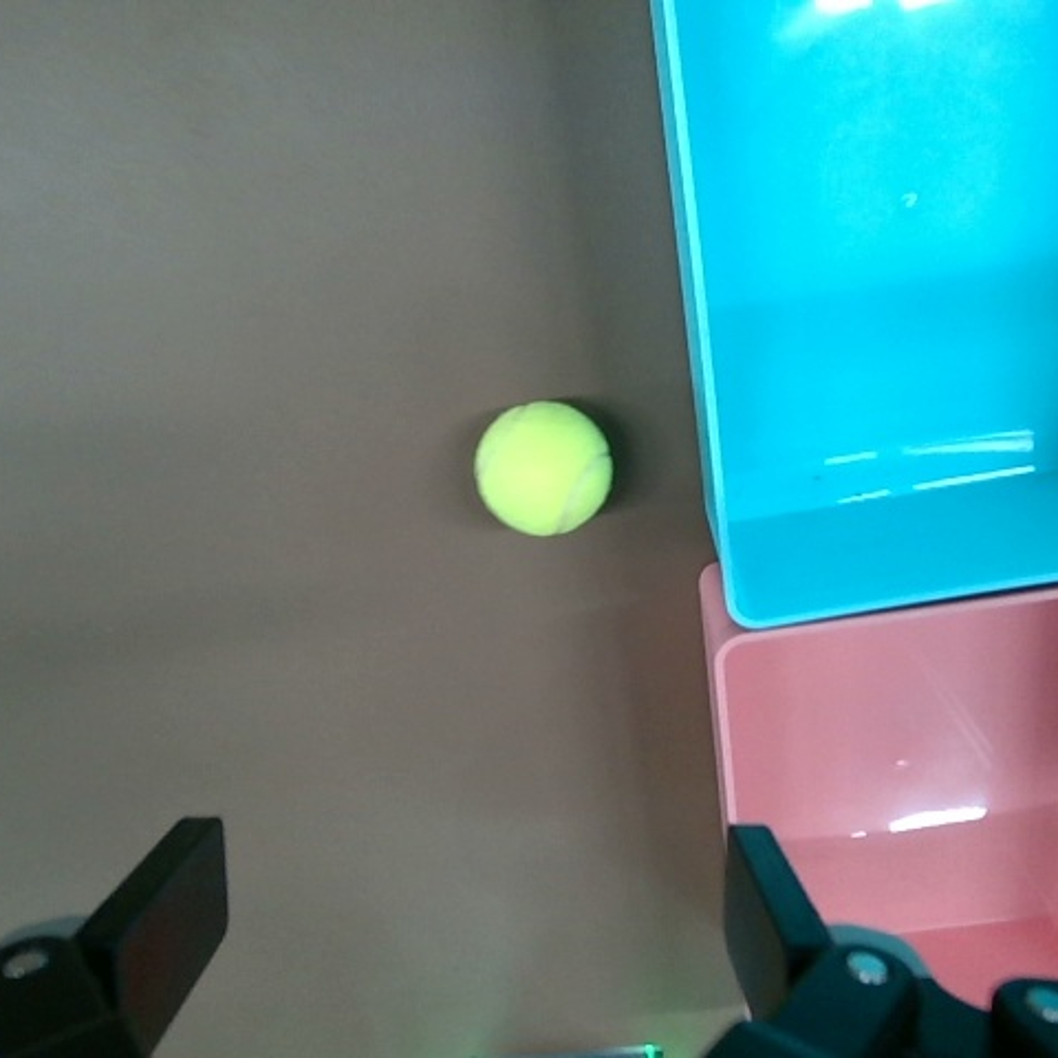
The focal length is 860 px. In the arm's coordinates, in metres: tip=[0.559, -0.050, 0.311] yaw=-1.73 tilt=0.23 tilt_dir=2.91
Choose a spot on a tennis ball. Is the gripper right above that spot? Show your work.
Tennis ball: at (541, 457)
Spot straight below the gripper: (518, 468)
Gap right in the picture: about 0.010 m
Gap up in the picture: about 0.005 m
Picture right, in the arm's axes = (cos(yaw), sin(yaw)) = (cos(-1.73), sin(-1.73)) = (-0.159, -0.987)
Picture up, in the arm's axes = (-sin(yaw), cos(yaw)) = (0.987, -0.159)
Move = gap right * picture right + gap up * picture up = 0.010 * (-0.159, -0.987) + 0.005 * (0.987, -0.159) = (0.003, -0.011) m
New position = tip + move = (0.559, -0.050) + (0.003, -0.011) = (0.562, -0.061) m
Length of the move = sqrt(0.003^2 + (-0.011)^2) = 0.011 m
Lined up (within 0.02 m)? 0.011 < 0.02, so yes
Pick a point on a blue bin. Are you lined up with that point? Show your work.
Blue bin: at (957, 210)
Spot straight below the gripper: (518, 468)
Gap right in the picture: about 0.214 m
Gap up in the picture: about 0.116 m
Picture right, in the arm's axes = (cos(yaw), sin(yaw)) = (cos(-1.73), sin(-1.73)) = (-0.159, -0.987)
Picture up, in the arm's axes = (-sin(yaw), cos(yaw)) = (0.987, -0.159)
Move = gap right * picture right + gap up * picture up = 0.214 * (-0.159, -0.987) + 0.116 * (0.987, -0.159) = (0.080, -0.230) m
New position = tip + move = (0.559, -0.050) + (0.080, -0.230) = (0.639, -0.280) m
Length of the move = sqrt(0.080^2 + (-0.230)^2) = 0.244 m
Lined up (within 0.02 m)? 0.244 >= 0.02, so no
